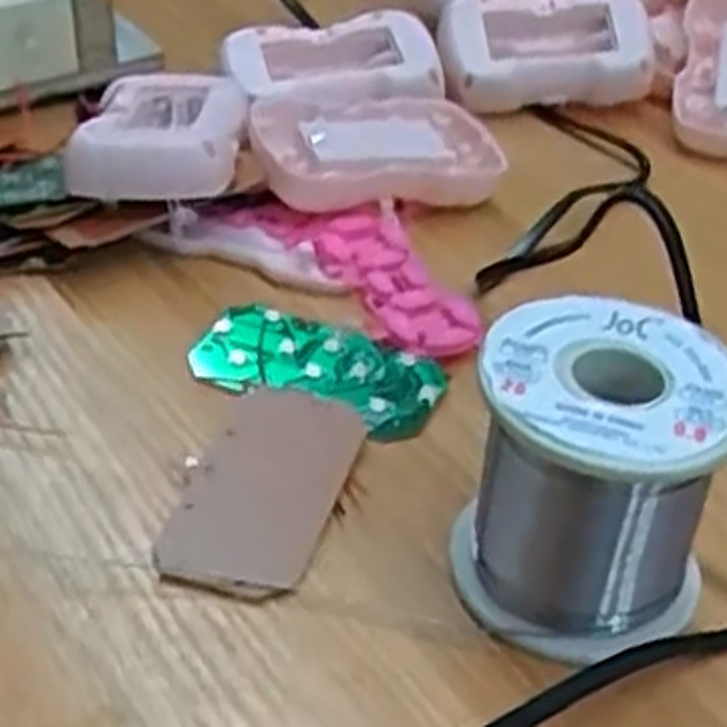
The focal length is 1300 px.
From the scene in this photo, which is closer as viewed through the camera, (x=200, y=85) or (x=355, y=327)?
(x=355, y=327)

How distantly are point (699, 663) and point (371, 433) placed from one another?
0.111 metres

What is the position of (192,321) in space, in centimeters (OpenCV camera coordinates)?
(-5.3, -1.3, 40.7)

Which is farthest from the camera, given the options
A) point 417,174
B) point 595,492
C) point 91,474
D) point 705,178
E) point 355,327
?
point 705,178

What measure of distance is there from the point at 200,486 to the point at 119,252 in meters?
0.115

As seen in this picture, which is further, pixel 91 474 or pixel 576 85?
pixel 576 85

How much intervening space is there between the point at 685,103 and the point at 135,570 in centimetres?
32.0

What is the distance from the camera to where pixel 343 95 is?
1.626 ft

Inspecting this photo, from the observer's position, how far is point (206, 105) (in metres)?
0.467

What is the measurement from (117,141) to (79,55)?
4.07 inches

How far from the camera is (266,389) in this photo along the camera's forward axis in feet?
1.232

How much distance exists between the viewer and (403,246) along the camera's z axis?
1.424 ft

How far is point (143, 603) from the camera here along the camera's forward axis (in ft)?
1.031

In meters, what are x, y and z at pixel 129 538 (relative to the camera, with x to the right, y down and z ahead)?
(-0.059, 0.044, 0.328)

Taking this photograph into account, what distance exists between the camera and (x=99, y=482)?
0.345 meters

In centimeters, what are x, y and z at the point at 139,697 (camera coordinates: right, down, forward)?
(-5.0, 7.5, 29.2)

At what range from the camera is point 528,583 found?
31.2 centimetres

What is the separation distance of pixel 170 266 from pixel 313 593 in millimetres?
152

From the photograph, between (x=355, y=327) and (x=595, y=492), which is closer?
(x=595, y=492)

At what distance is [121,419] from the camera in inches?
14.19

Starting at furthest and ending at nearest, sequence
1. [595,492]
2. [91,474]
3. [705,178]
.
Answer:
1. [705,178]
2. [91,474]
3. [595,492]

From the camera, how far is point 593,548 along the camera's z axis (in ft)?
0.978

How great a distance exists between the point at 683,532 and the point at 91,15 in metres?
0.321
